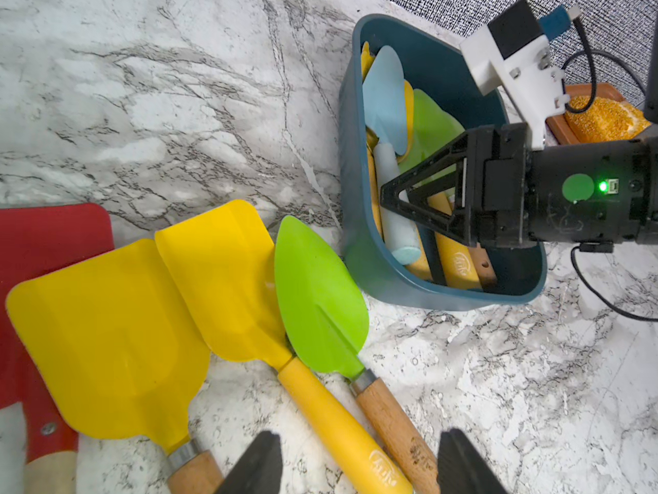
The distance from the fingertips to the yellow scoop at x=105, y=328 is 0.14 m.
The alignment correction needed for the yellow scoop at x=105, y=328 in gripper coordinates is 0.12 m left and 0.02 m down.
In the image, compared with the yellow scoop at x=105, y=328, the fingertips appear lower.
